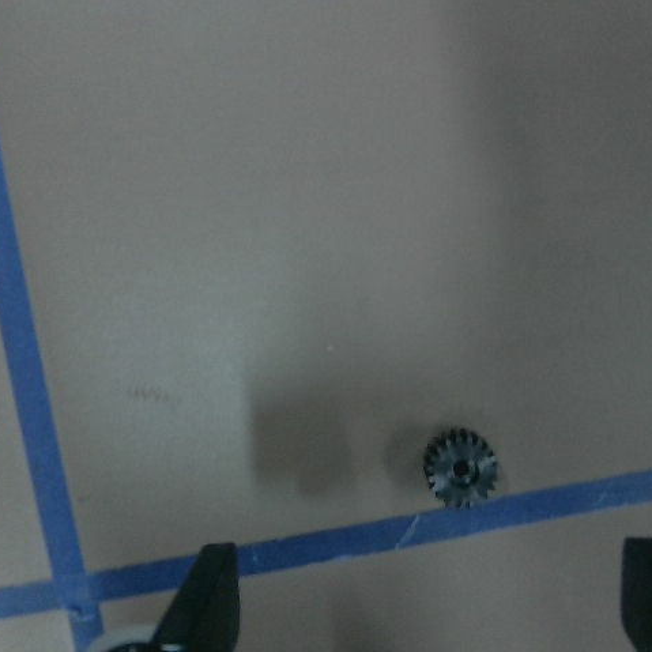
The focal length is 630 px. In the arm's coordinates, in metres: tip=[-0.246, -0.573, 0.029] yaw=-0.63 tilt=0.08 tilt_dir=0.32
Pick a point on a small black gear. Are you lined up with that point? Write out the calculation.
Small black gear: at (459, 458)
Going straight down, the gripper lands at: (411, 506)
Offset right in the image ~ 0.014 m
Offset up in the image ~ 0.016 m
Image right, in the arm's axes = (cos(yaw), sin(yaw)) = (cos(-0.63), sin(-0.63)) = (0.808, -0.589)
Image up, in the arm's axes = (-sin(yaw), cos(yaw)) = (0.589, 0.808)
Move = offset right * image right + offset up * image up = 0.014 * (0.808, -0.589) + 0.016 * (0.589, 0.808) = (0.021, 0.005) m
New position = tip + move = (-0.246, -0.573) + (0.021, 0.005) = (-0.225, -0.568) m
Distance to move = sqrt(0.021**2 + 0.005**2) = 0.022 m
Lined up (within 0.02 m)? 0.022 >= 0.02, so no
